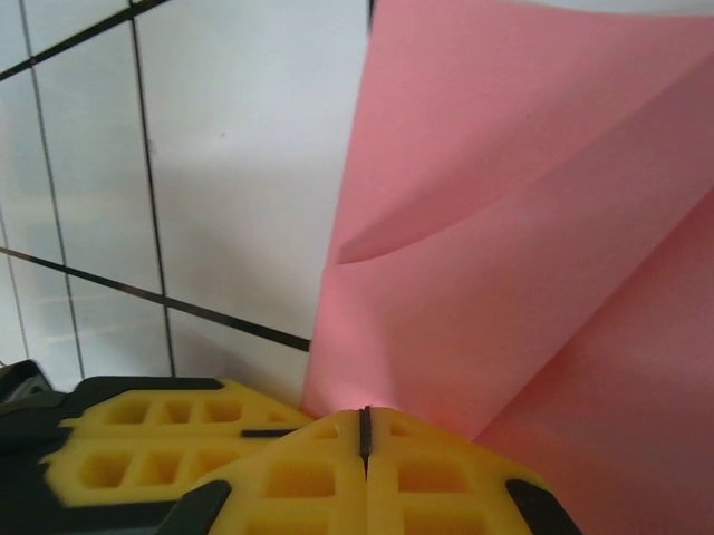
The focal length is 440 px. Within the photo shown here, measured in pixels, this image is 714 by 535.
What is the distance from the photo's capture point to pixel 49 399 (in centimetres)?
11.7

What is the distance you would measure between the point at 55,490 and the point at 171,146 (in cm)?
10.3

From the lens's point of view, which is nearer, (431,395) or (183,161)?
(431,395)

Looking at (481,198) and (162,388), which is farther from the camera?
(162,388)

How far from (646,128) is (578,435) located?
54mm

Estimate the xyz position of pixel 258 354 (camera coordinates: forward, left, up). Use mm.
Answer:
(136, 30, -26)

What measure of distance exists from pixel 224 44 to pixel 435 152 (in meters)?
0.07

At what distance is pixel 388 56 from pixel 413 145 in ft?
0.06

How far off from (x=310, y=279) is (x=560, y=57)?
0.07 metres

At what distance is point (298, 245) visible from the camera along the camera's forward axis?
0.382ft

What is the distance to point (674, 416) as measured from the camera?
0.07 m

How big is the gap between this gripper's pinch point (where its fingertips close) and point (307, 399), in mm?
36

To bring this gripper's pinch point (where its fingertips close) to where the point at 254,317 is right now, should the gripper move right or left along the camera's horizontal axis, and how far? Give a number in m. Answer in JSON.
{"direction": "left", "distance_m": 0.033}

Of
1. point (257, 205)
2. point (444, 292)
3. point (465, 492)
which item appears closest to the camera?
point (465, 492)

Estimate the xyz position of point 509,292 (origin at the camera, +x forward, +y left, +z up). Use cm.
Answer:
(8.3, -2.9, -0.4)

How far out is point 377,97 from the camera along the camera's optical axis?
9.3 cm

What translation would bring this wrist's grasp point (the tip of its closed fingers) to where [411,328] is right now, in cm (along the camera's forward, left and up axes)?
(0.6, -1.0, 2.2)

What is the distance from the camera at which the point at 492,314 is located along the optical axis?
3.40 inches

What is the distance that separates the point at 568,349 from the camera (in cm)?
7.8

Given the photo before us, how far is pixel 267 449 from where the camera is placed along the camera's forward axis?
7.3cm

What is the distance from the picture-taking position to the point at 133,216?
171mm

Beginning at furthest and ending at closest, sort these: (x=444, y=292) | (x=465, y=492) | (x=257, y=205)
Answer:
(x=257, y=205), (x=444, y=292), (x=465, y=492)

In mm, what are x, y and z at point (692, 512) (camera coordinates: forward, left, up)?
(71, -55, -39)

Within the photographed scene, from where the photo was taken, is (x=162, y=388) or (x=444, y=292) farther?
(x=162, y=388)

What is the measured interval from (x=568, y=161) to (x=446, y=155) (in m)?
0.02

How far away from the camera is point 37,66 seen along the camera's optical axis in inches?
7.97

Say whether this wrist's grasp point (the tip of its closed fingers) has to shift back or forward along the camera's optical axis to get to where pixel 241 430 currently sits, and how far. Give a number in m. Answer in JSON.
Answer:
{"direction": "forward", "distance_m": 0.019}
